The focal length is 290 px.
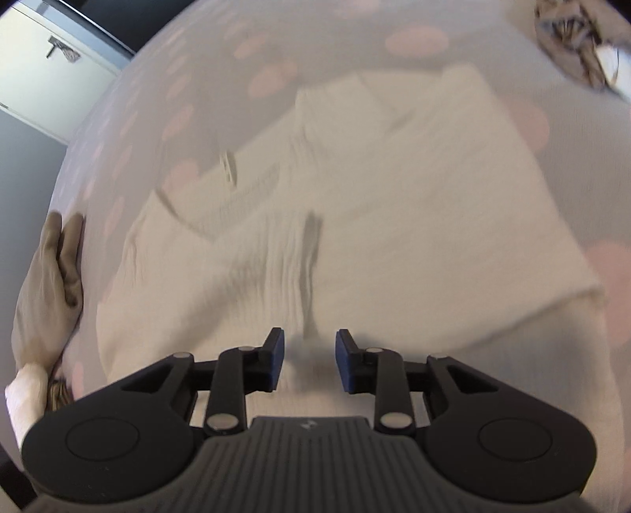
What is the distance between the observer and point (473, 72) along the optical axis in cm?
16.8

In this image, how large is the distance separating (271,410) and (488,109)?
27.2 centimetres

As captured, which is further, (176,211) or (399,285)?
(176,211)

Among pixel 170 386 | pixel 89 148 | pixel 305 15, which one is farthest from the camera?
pixel 89 148

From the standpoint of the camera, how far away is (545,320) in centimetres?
14.1

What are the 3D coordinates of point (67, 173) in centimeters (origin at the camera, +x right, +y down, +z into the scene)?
(-94.8, -35.7, 80.6)

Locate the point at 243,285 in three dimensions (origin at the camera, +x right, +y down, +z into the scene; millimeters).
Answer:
(-52, 15, 219)

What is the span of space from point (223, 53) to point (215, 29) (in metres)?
0.198

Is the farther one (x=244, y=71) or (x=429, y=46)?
(x=244, y=71)

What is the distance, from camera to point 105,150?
1.891ft

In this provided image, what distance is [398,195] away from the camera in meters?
0.195

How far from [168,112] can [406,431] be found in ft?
1.869

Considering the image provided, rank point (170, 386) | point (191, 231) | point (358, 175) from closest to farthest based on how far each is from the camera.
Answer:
1. point (170, 386)
2. point (358, 175)
3. point (191, 231)

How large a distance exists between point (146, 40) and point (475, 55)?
7.734 feet

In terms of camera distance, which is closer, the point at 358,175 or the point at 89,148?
the point at 358,175

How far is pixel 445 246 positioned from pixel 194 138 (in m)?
0.350

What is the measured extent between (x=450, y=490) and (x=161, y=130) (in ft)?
1.815

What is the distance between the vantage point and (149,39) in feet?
4.729

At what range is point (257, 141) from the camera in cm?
29.6

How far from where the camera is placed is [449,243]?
0.169 metres

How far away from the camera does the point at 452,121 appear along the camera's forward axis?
0.175 meters

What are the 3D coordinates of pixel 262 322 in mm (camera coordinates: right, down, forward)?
(-36, 42, 212)

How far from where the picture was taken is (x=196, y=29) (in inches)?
23.10
